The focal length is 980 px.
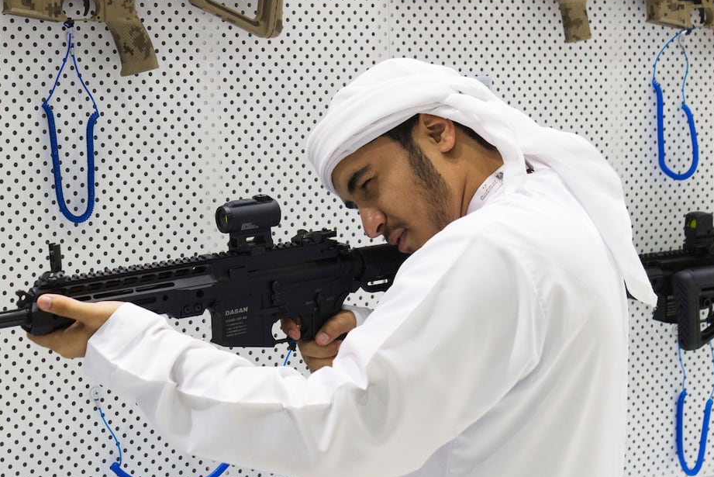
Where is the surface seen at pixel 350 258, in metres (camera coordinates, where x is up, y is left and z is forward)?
(-0.04, 0.01, 1.86)

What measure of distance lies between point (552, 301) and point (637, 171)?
4.34 feet

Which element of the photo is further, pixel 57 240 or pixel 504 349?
pixel 57 240

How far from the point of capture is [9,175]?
183 cm

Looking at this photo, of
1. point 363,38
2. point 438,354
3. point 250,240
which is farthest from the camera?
point 363,38

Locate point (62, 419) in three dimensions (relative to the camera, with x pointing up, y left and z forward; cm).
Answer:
(-36, 58, 193)

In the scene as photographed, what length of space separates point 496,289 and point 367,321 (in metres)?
0.18

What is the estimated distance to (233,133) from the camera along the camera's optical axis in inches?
80.4

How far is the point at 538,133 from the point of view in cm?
149

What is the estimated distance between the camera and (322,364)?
1914 mm

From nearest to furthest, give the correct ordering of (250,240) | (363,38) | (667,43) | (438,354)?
(438,354), (250,240), (363,38), (667,43)

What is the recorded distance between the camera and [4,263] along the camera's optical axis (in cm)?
184

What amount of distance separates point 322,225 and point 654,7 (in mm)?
1011

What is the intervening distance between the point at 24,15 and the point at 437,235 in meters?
0.91

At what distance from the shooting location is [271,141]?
2086 millimetres

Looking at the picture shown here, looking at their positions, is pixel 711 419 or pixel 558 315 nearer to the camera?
pixel 558 315

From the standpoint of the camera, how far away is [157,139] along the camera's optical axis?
1.96 meters

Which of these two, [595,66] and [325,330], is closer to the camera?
[325,330]

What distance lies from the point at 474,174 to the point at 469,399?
0.36 m

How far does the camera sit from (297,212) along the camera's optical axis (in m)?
2.14

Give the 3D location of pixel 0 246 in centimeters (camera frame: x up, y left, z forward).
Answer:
(-2, 68, 183)

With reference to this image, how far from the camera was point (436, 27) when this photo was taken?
225cm

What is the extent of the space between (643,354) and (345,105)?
1.42 m
